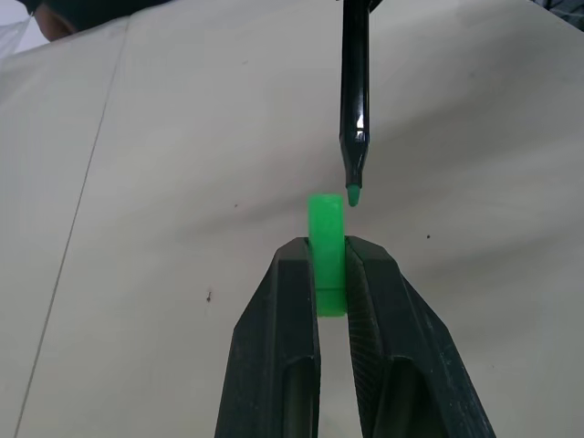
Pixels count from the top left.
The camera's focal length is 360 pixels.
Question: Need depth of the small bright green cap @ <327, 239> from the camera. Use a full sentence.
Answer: From the look of it, the small bright green cap @ <327, 239> is 9.5 cm from the camera.

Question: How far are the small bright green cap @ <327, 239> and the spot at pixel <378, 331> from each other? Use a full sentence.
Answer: The 3D distance between the small bright green cap @ <327, 239> and the spot at pixel <378, 331> comes to 3.6 cm.

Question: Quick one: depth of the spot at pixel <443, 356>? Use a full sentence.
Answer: The distance between the lens and the spot at pixel <443, 356> is 6.1 cm.

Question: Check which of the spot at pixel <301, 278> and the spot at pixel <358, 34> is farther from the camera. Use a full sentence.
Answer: Of the spot at pixel <301, 278> and the spot at pixel <358, 34>, the camera is farther from the spot at pixel <358, 34>.

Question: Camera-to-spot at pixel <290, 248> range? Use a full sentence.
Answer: The spot at pixel <290, 248> is at a depth of 8.7 cm.

